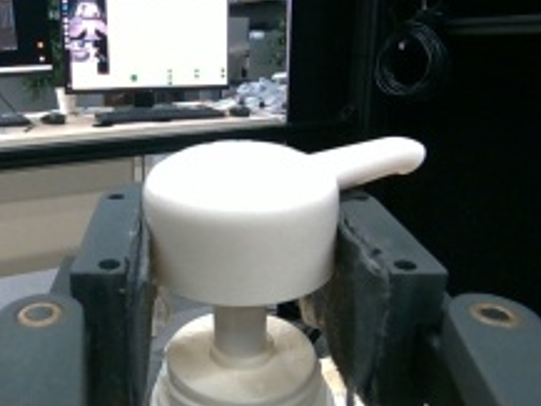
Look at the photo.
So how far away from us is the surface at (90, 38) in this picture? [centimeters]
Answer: 175 cm or so.
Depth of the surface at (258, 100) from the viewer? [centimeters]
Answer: About 198 cm.
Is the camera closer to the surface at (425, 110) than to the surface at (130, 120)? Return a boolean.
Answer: True
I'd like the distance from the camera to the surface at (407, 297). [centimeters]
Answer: The depth is 8 cm.
